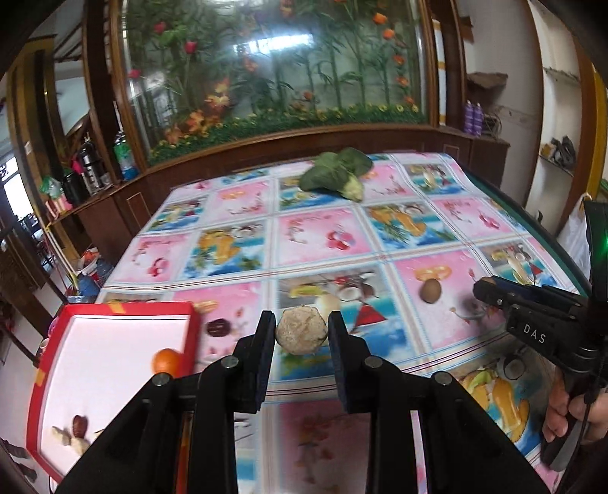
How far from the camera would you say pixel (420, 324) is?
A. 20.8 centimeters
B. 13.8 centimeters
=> A
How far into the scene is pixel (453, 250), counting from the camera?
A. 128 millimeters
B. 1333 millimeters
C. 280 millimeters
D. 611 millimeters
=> C
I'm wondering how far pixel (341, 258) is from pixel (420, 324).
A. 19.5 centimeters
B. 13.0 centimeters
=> B
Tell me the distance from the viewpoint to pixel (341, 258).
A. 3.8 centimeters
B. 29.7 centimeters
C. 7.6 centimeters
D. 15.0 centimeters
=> B
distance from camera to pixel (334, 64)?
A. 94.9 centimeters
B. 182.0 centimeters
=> A
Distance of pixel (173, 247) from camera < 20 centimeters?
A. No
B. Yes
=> A
